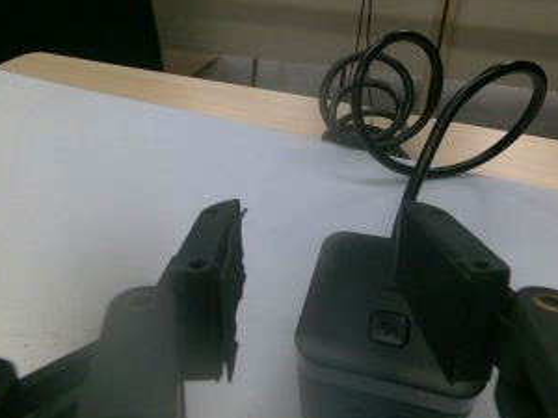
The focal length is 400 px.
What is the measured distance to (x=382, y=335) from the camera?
0.129m

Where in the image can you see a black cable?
(447, 132)

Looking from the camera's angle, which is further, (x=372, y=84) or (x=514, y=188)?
(x=372, y=84)

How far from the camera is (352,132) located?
0.320 m

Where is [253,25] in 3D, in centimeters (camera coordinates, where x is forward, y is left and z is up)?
(145.5, 9.0, 66.5)

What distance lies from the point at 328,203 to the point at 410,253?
6.34 inches

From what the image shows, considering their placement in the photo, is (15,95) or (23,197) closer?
(23,197)

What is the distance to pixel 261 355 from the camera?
7.41 inches

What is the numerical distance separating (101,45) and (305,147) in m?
1.001

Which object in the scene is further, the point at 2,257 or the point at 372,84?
the point at 372,84

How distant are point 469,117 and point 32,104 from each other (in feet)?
4.391

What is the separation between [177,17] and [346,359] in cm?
168.3

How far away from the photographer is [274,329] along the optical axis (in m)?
0.198

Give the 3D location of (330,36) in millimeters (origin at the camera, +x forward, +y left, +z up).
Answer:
(1373, -175, 590)

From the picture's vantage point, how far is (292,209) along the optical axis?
0.867 feet

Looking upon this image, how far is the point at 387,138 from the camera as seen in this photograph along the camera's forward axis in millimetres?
313

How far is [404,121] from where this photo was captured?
1.027ft

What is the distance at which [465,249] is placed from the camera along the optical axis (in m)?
0.082
